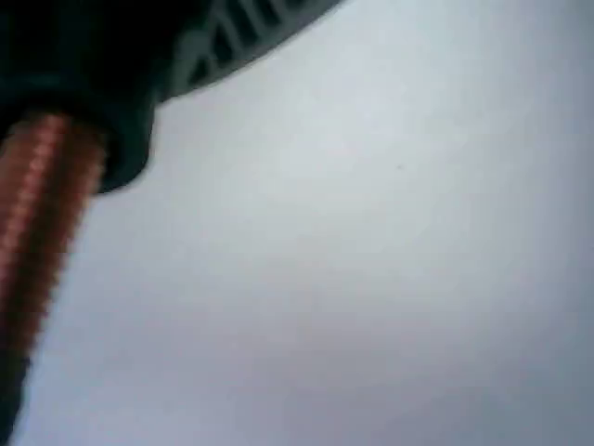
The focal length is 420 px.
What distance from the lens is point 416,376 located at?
239 mm

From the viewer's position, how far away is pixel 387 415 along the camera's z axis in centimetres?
22.4

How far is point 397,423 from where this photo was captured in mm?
222

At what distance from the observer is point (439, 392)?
234 mm

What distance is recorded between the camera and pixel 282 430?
0.218m

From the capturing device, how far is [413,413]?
8.85 inches

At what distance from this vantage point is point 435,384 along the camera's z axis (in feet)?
0.778

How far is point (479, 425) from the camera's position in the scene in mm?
224
